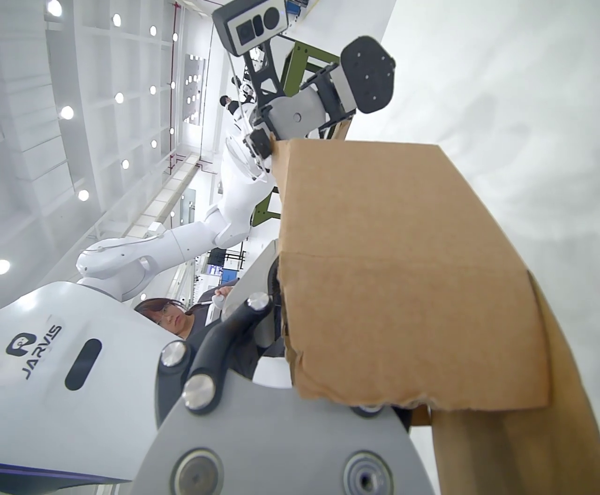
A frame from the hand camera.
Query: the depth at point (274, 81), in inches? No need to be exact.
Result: Somewhere near 10in.
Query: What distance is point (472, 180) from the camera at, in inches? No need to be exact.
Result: Roughly 10in.
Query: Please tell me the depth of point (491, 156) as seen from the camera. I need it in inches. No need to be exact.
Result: About 9in from the camera.
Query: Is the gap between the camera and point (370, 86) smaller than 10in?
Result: Yes
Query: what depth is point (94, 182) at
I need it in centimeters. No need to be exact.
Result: It's roughly 442cm from the lens.
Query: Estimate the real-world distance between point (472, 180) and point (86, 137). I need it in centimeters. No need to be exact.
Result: Just about 589cm.
